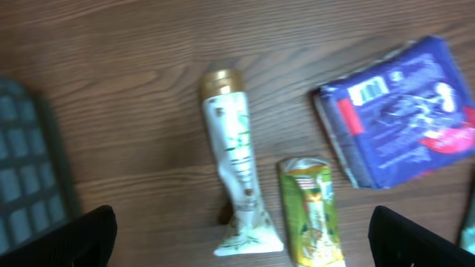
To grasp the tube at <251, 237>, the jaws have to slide right.
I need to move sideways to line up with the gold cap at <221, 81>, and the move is 1.7 cm left.
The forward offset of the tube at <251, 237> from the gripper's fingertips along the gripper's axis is 10.6 cm.
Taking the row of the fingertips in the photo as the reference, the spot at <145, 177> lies above it.
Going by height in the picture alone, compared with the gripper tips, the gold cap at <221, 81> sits higher.
